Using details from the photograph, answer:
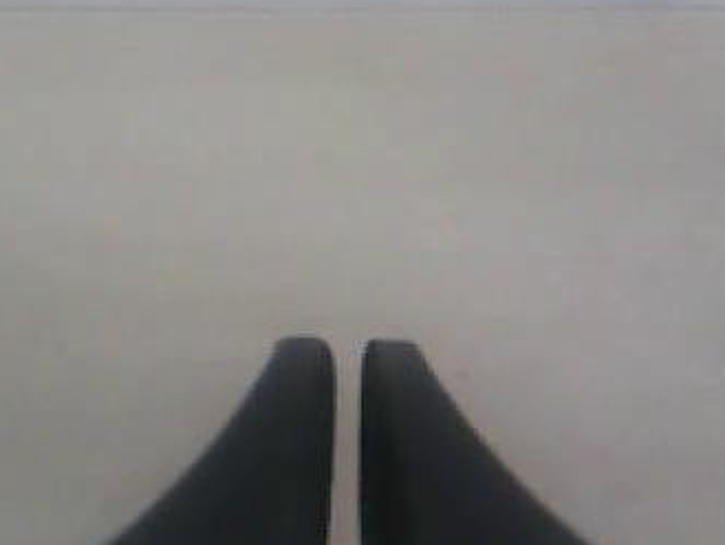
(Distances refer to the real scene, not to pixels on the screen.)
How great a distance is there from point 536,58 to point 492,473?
55.7 cm

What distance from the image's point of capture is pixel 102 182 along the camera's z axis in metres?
0.528

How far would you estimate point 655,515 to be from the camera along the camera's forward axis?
354 millimetres

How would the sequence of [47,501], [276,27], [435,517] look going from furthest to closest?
[276,27] > [47,501] > [435,517]

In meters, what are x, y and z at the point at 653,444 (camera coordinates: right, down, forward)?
(0.099, 0.058, 0.378)

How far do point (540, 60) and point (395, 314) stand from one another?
243 mm

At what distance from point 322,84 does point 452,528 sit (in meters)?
0.537

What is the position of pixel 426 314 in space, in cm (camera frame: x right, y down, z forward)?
(2.6, 1.7, 43.8)

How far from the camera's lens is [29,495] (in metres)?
0.370

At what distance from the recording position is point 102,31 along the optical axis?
0.668 m

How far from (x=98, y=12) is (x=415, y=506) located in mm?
658

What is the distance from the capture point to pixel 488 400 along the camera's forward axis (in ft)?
1.303

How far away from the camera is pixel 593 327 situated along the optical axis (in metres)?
0.427

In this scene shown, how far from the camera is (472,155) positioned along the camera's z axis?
53.4 centimetres

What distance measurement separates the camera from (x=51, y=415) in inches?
15.75

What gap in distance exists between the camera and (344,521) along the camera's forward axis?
4.40 inches

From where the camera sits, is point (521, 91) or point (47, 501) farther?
point (521, 91)

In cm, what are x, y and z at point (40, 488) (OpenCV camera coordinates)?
(-10.7, 7.1, 37.3)

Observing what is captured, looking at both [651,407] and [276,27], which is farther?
[276,27]

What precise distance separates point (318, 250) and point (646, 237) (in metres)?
0.144

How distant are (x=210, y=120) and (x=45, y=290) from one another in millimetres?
153

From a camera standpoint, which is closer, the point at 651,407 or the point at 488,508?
the point at 488,508

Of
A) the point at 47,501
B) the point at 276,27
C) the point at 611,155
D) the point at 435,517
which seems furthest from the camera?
the point at 276,27
